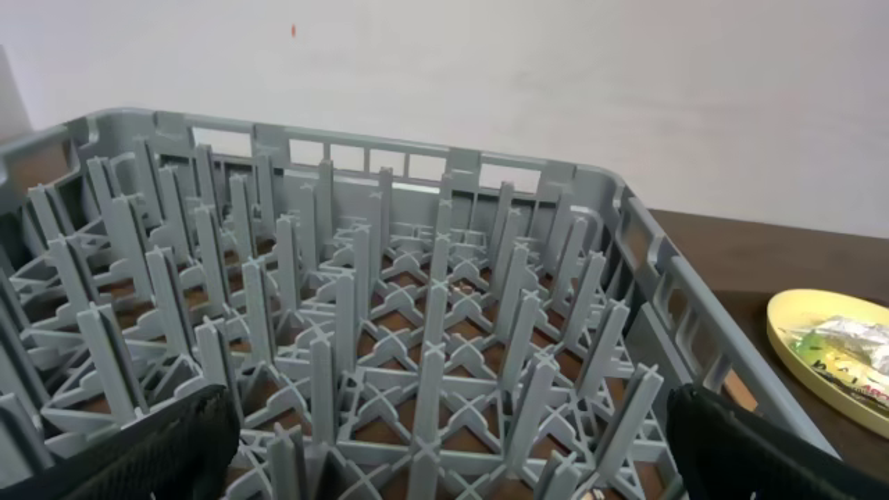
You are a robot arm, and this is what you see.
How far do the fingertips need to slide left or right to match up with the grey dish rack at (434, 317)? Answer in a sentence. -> The sideways correction needed to align the end effector with the grey dish rack at (434, 317) is 0.7 cm to the left.
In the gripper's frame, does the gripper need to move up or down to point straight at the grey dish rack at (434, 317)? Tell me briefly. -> Move down.
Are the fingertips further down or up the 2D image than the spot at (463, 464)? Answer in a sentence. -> In the 2D image, the fingertips appear further up.
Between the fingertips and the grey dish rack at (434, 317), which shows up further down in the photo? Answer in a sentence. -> The fingertips are further down in the photo.
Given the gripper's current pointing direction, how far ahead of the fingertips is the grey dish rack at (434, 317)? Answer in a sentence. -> Projected onto the approach axis, the distance from the fingertips to the grey dish rack at (434, 317) comes to 14.7 cm.
